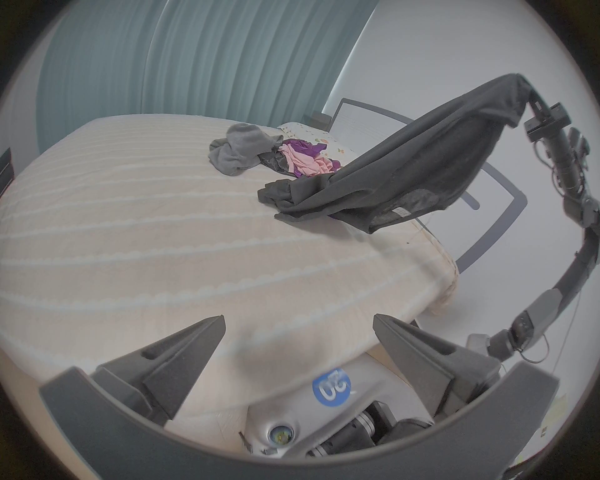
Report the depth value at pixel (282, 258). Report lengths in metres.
0.281
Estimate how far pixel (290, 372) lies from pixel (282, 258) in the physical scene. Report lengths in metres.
0.175
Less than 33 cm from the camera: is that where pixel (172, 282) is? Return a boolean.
True
